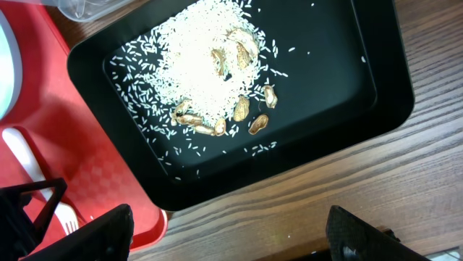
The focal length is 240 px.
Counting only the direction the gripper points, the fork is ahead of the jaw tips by 16.5 cm.
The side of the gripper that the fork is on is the left.
